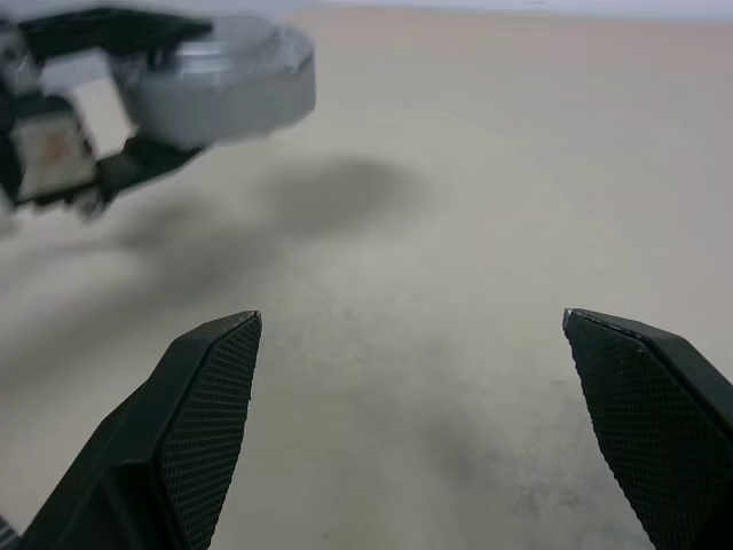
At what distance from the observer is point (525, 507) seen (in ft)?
0.49

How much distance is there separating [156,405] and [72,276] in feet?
0.81

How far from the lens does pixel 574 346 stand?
0.10 metres

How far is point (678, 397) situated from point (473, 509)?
0.343 ft

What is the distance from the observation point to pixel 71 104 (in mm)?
162

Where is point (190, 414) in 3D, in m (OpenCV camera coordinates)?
(-0.025, 0.020, 0.066)

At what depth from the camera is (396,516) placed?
0.496 ft

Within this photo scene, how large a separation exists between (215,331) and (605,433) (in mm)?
76

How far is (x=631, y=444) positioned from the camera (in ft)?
0.26

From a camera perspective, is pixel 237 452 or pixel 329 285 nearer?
pixel 237 452

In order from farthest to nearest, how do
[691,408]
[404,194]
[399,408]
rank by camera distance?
[404,194], [399,408], [691,408]

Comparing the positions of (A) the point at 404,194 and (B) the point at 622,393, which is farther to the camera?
(A) the point at 404,194

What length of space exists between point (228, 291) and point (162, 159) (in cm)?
7.3

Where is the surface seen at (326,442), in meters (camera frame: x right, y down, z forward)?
(-0.013, 0.064, 0.172)

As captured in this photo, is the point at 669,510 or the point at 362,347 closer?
the point at 669,510

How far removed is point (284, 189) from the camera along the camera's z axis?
30.7 cm

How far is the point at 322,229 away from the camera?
0.27 m

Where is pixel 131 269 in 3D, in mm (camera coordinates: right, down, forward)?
(-135, -3, 263)

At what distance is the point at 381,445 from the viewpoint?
0.17 metres

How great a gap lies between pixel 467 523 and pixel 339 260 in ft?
0.47

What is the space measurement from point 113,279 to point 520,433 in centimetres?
22.9

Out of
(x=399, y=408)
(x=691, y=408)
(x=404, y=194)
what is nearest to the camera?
(x=691, y=408)

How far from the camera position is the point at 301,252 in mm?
259
